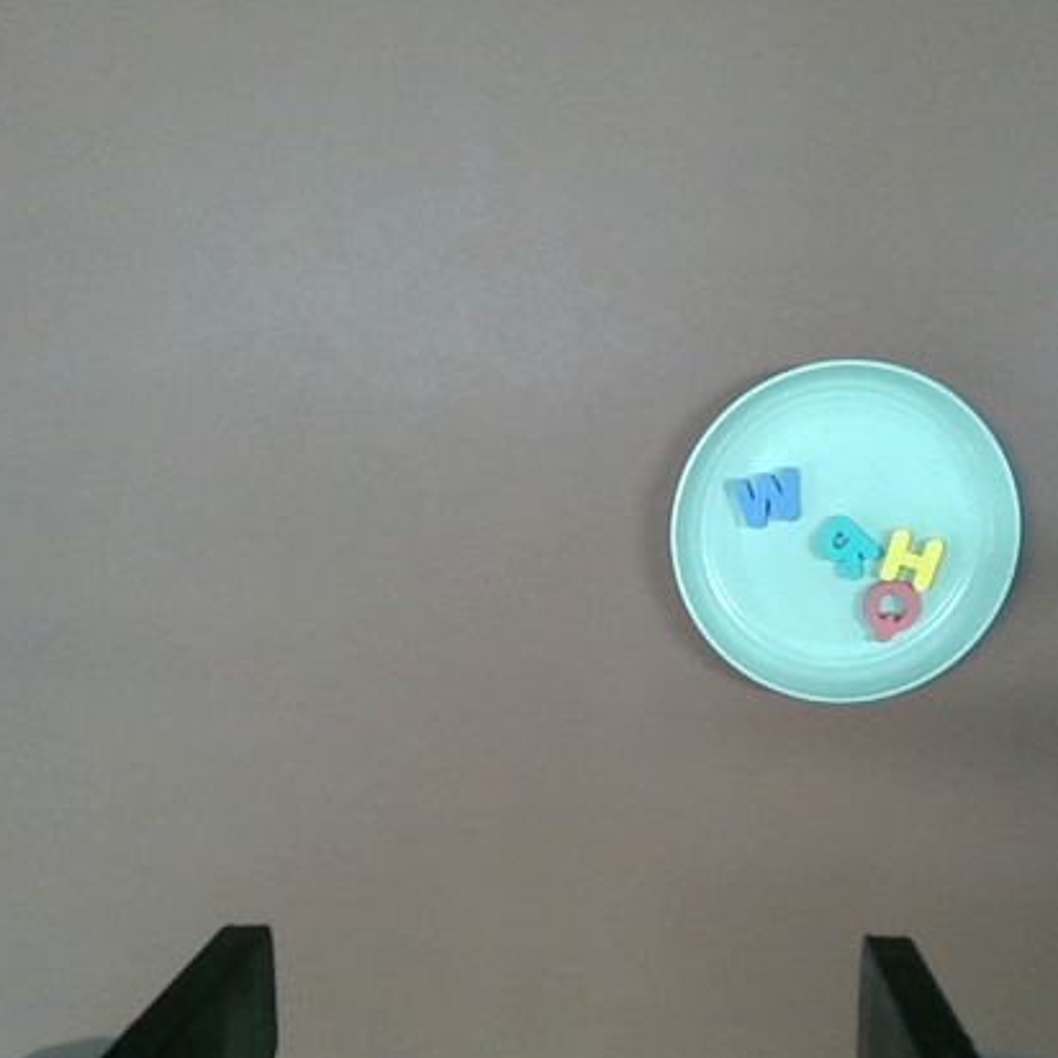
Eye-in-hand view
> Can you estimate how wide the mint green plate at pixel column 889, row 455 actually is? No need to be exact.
Around 20 cm, I'd say.
